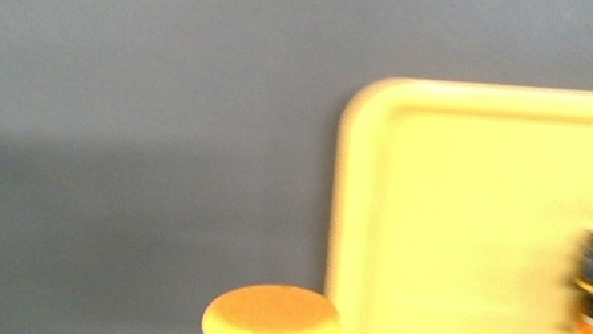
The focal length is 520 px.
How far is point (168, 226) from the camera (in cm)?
38.6
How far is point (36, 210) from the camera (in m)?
0.388
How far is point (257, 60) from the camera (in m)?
0.349
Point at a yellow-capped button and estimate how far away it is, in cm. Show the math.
Pixel: (269, 320)
Edges: (201, 325), (339, 325)
Apparent size = 339 - 201 = 138 px
True size ~ 3.9 cm
Distance from the camera = focal length * true size / apparent size = 520 * 3.9 / 138 = 14.7 cm
